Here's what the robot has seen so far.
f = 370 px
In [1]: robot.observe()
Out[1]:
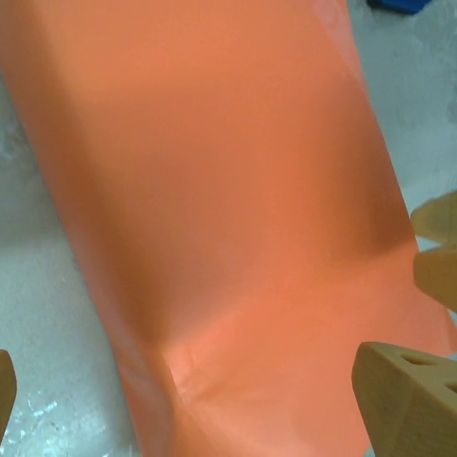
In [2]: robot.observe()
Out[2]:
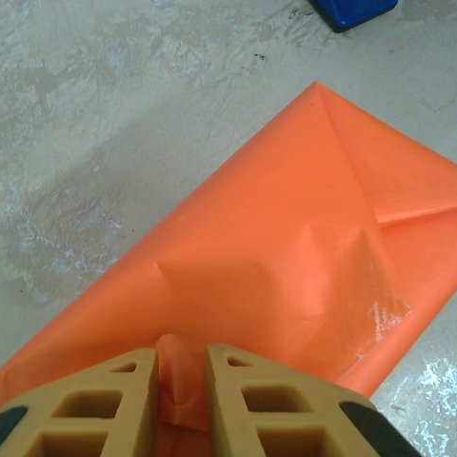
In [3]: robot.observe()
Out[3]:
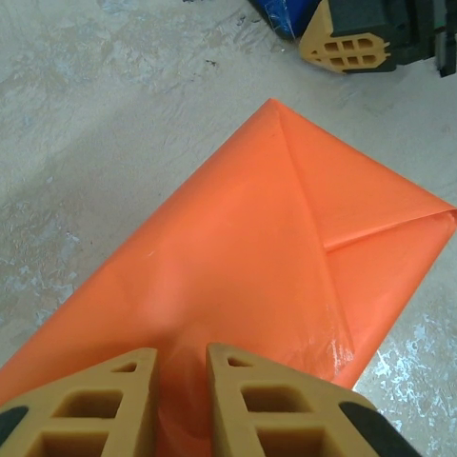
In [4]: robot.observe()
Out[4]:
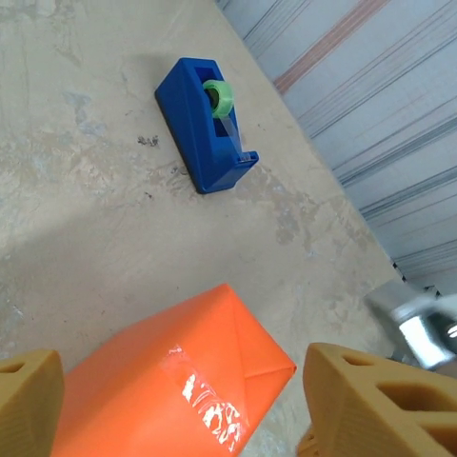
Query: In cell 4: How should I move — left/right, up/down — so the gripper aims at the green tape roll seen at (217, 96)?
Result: Right: 4.3 cm; up: 1.8 cm.
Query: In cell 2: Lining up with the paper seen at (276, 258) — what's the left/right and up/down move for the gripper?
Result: Right: 2.4 cm; up: 2.4 cm.
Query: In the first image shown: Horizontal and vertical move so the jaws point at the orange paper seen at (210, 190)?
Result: Right: 1.1 cm; up: 2.4 cm.
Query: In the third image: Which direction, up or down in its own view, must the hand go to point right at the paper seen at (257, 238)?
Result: Up.
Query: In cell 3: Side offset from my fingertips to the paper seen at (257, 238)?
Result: Right: 2.1 cm.
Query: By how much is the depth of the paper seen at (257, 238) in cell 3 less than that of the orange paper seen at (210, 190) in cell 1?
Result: 3.3 cm.
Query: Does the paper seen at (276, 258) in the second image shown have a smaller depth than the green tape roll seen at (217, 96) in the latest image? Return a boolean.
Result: True
